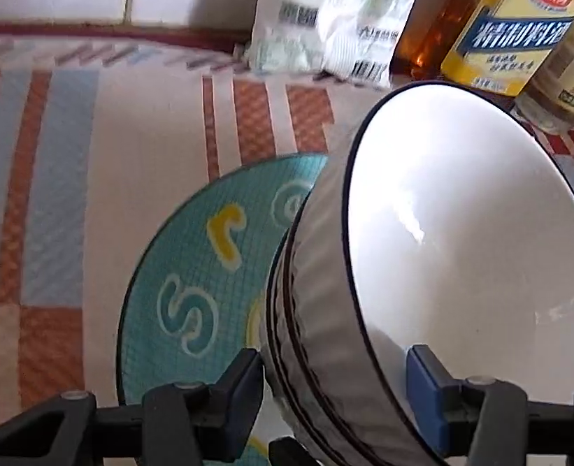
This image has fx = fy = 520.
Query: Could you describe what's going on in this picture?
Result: A white bowl with a dark rim is tilted on its side above a teal plate decorated with pale blue and yellow shapes, with black gripper fingers at the bottom of the view. The plate rests on a patterned cloth in beige, reddish-brown and grey-blue. Some packaging and containers, including a yellow-labelled one, stand along the top edge.
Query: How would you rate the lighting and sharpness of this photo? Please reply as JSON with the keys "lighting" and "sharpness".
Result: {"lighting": "bright enough to see clearly, with a glossy highlight inside the bowl", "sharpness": "somewhat soft, with fine details smeared"}
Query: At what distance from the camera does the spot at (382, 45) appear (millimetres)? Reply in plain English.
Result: Looks like 325 mm.
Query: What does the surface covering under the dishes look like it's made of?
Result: Woven or printed fabric
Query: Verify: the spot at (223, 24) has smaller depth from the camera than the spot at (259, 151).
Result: No
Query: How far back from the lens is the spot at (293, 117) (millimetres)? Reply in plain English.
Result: Approximately 323 mm.
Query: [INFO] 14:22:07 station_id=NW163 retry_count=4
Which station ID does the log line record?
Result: The log line records the station ID NW163.
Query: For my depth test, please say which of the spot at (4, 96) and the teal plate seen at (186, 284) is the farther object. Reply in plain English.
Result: Farther: the spot at (4, 96)
